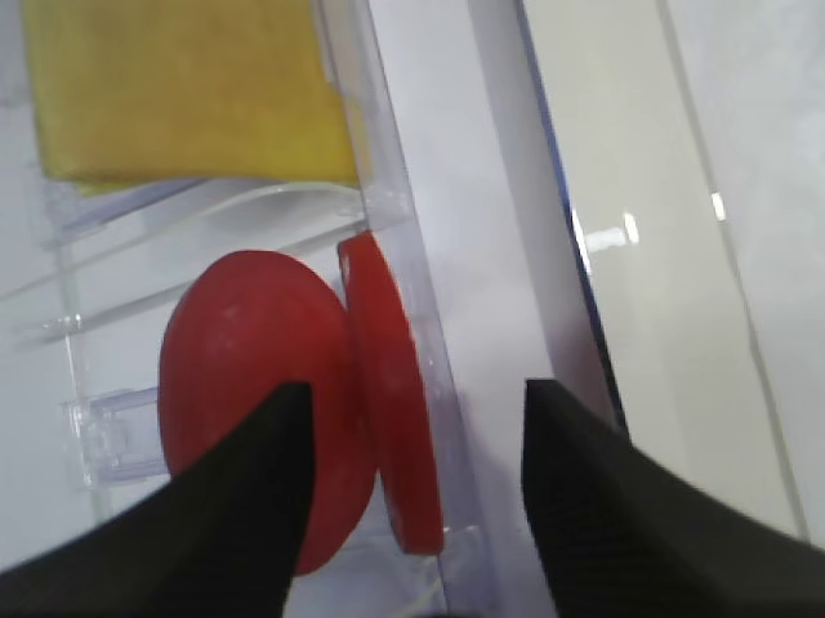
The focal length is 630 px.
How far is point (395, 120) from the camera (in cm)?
21.0
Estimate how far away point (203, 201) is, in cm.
25.0
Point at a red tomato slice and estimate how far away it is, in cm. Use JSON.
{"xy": [391, 376], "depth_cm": 13.7}
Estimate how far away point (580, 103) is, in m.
0.178
